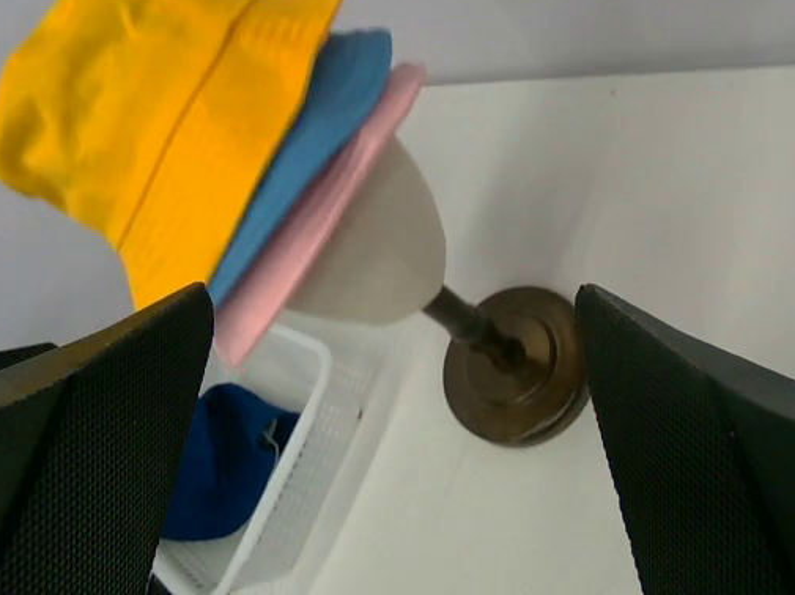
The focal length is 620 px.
Q: does the yellow hat at [140, 98] fall within 30 centimetres of gripper tips
Write 1 for yes and 0 for no.
A: 1
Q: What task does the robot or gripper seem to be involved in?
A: It seems to be stacking hats on a stand or taking them off it.
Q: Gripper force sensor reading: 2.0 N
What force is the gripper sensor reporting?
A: 2.0 N
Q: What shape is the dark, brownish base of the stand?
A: Round, like a disc
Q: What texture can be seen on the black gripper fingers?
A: They are covered in a fine, regular grid of tiny bumps or dots.
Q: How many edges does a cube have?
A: A cube has 12 edges.
Q: How far does the hand need to go straight ahead to be even with the beige head form at [375, 251] in centimeters? Reply in plain English.
A: Moving straight along its axis, the tool tip reaches the level of the beige head form at [375, 251] after 11.0 centimetres.
Q: Is the tool tip left of the beige head form at [375, 251]? Write 1 for yes and 0 for no.
A: 0
